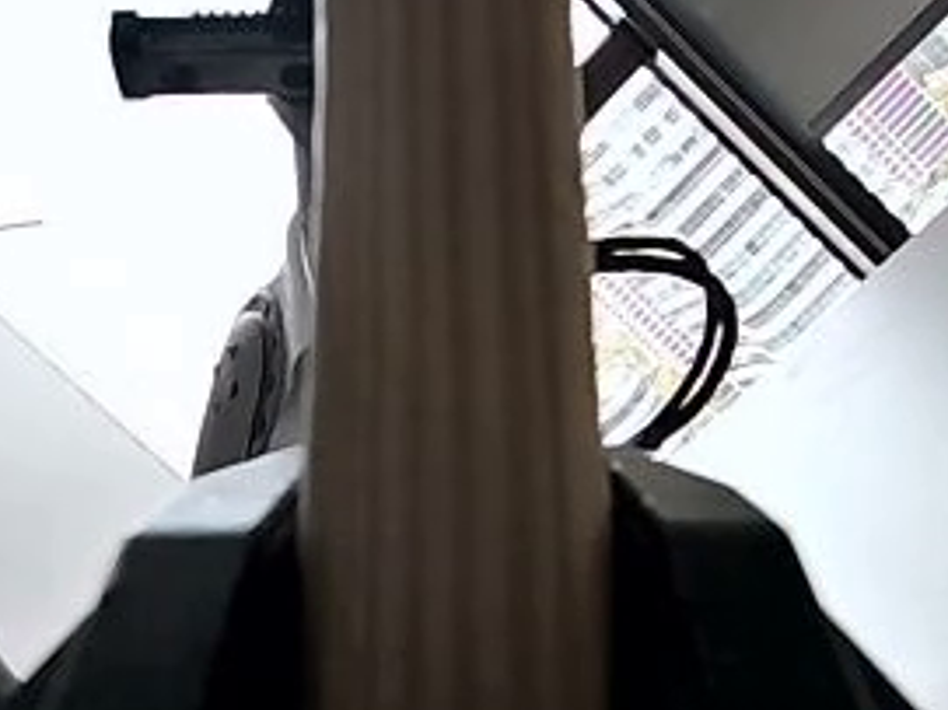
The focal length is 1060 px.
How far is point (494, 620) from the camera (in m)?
0.077
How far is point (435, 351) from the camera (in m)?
0.082
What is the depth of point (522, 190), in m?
0.085
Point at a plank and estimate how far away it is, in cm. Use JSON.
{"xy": [456, 201], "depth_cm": 8.5}
